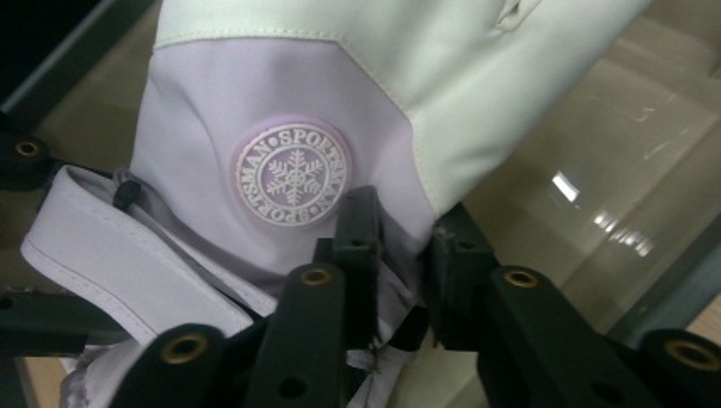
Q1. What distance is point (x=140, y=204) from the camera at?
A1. 0.091 m

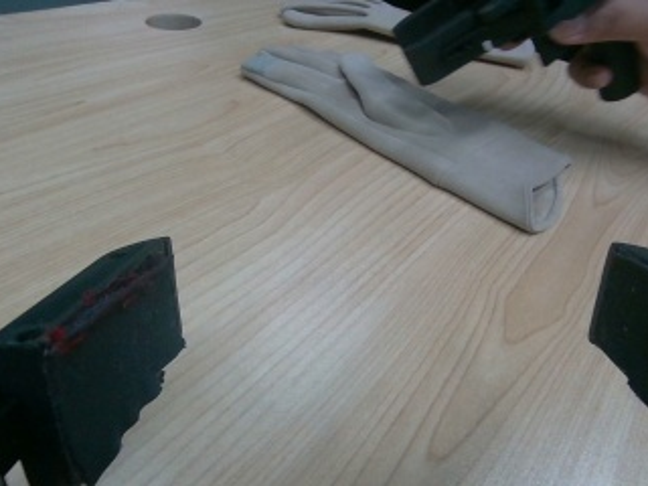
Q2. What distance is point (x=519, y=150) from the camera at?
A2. 0.258 m

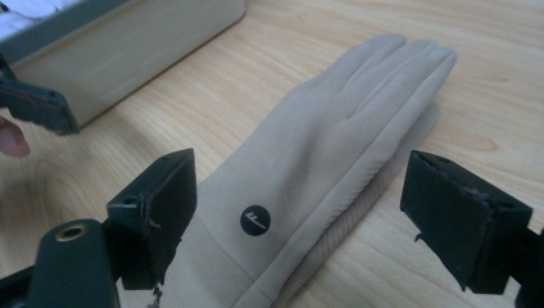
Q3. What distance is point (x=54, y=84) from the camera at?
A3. 0.221 m

